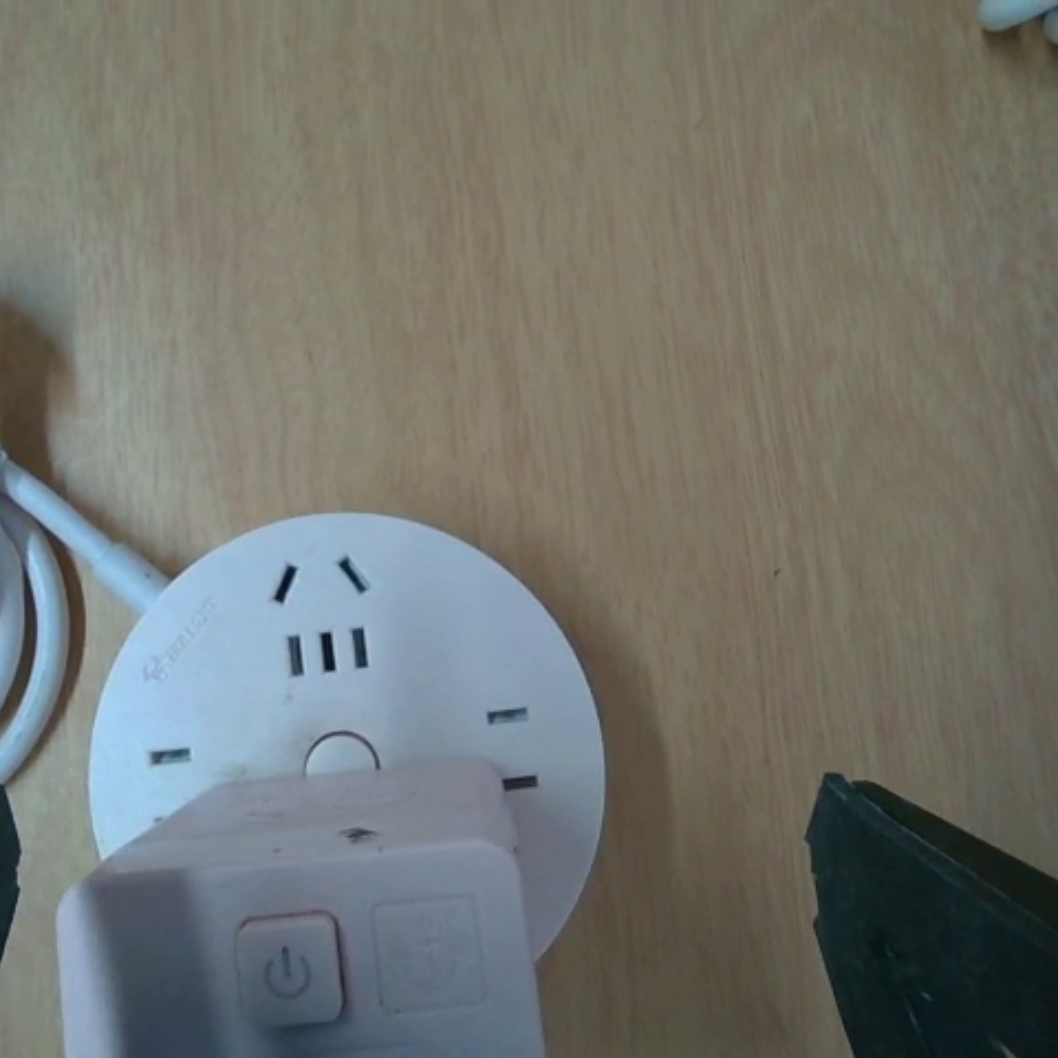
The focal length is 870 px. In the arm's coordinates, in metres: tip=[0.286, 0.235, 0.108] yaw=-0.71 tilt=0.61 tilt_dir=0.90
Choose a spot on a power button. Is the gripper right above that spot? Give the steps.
Power button: at (300, 937)
Going straight down, the gripper lands at: (414, 797)
Offset right in the picture ≈ -0.013 m
Offset up in the picture ≈ -0.014 m
Picture right, in the arm's axes = (cos(yaw), sin(yaw)) = (cos(-0.71), sin(-0.71)) = (0.758, -0.652)
Picture up, in the arm's axes = (-sin(yaw), cos(yaw)) = (0.652, 0.758)
Move = offset right × picture right + offset up × picture up = -0.013 × (0.758, -0.652) + (-0.014) × (0.652, 0.758) = (-0.019, -0.002) m
Goal = tip + move = (0.286, 0.235) + (-0.019, -0.002) = (0.267, 0.233) m
Distance to move = √((-0.019)² + (-0.002)²) = 0.019 m
Lined up (within 0.02 m)? 0.019 < 0.02, so yes
